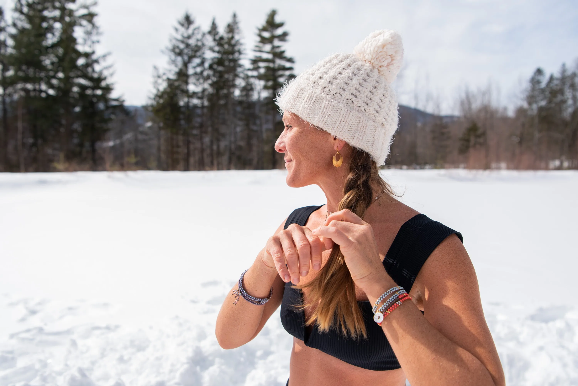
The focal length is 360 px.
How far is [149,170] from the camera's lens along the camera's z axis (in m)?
17.8

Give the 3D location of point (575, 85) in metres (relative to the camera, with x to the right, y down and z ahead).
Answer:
(28.42, -10.66, 35.56)

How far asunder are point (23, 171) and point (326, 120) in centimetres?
2645

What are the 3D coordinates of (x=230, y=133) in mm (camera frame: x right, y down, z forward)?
(-5330, -5498, 32844)

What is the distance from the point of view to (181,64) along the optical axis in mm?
29562

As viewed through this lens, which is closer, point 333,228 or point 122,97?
point 333,228

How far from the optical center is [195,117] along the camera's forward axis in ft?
105

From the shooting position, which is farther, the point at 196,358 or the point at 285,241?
the point at 196,358

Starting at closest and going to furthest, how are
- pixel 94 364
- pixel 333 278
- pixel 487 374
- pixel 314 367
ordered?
pixel 487 374 < pixel 333 278 < pixel 314 367 < pixel 94 364

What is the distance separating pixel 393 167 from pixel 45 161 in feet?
78.3

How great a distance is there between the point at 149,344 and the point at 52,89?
27.9 metres

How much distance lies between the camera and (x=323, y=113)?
57.7 inches

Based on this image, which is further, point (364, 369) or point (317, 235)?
point (364, 369)

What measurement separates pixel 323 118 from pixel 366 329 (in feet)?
2.69

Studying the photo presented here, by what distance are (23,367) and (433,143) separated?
40422 millimetres

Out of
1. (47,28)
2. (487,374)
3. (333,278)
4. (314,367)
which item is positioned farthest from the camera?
(47,28)

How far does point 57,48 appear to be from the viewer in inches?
961

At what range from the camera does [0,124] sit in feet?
80.9

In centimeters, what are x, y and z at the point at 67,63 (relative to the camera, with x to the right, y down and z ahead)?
(-1490, -870, 2405)

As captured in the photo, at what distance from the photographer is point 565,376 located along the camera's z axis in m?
2.79

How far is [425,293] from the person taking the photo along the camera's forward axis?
113 cm

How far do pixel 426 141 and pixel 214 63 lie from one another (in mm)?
26444

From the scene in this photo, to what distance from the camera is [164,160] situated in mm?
36969
